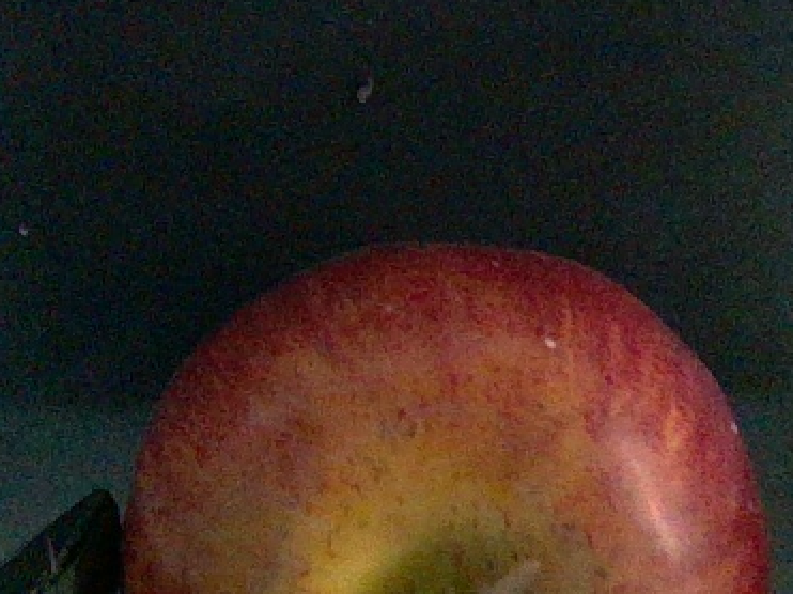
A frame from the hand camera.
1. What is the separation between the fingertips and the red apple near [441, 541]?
About 30 mm.
